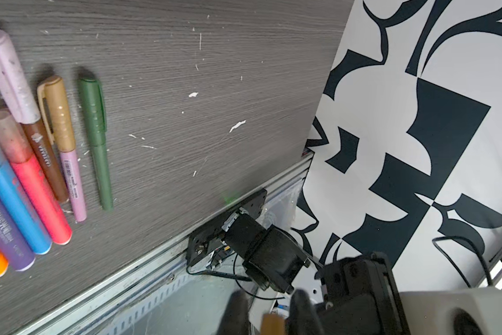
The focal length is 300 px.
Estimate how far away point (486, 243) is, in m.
0.594
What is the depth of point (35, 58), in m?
0.204
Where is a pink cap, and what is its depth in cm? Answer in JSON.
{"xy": [0, 53], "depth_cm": 17.7}
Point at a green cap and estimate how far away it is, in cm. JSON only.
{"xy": [88, 84], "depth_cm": 22.9}
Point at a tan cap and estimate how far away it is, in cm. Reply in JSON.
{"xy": [50, 88], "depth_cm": 20.9}
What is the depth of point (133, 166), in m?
0.315
